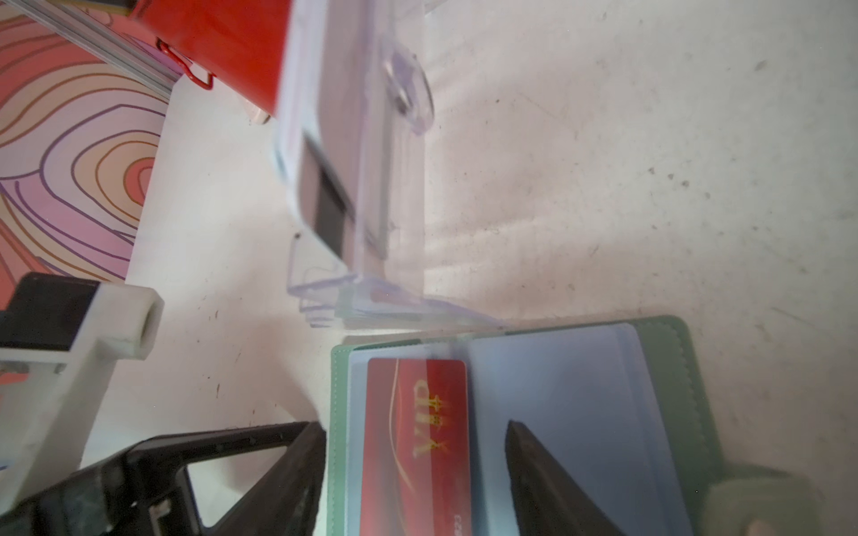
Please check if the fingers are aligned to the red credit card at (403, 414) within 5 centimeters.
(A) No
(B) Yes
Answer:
B
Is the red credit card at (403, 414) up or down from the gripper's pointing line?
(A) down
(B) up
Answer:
A
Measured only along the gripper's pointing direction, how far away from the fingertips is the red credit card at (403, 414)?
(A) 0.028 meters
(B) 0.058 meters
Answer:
A
